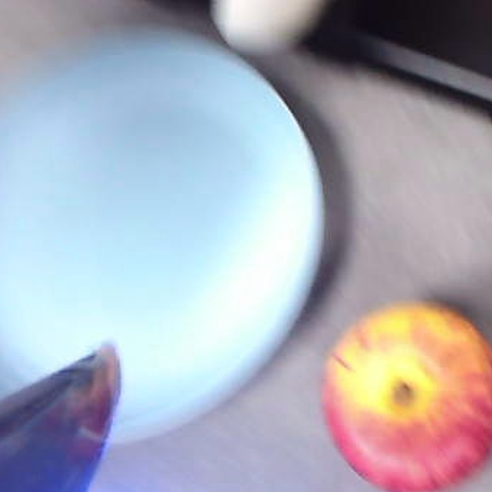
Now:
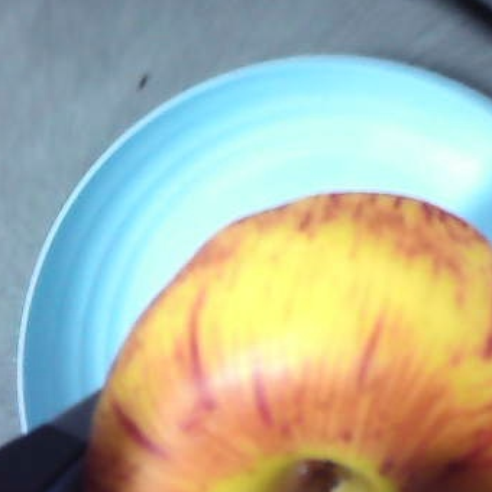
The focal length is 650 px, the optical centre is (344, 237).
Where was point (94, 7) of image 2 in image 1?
out of view
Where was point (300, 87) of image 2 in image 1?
[86, 66]
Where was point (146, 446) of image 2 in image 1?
moved
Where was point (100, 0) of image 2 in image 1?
out of view
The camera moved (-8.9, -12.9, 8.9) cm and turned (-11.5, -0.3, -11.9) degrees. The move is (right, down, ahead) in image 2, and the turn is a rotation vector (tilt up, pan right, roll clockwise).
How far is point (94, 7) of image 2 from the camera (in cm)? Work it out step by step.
Match in image 1: out of view, so can't triangulate
Estimated depth ≈ 25.9 cm
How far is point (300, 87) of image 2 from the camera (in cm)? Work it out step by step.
Match in image 1: (86, 66)
Lens distortion: small
With the camera's turn undone = (86, 66) rotated by (11.5, 0.3, 11.9) degrees = (126, -138)
Shift in y = -138 − 87 = -225 px
Pixels from centre = -138 − 237 = -375 px
Depth = (focal length × move down − pixels from centre × move ahead) / shift = (650 × (-12.9) − (-375) × 8.9) / (-225) = (-8385 − (-3337.5)) / (-225) = -5047.5 / (-225) = 22.4 cm
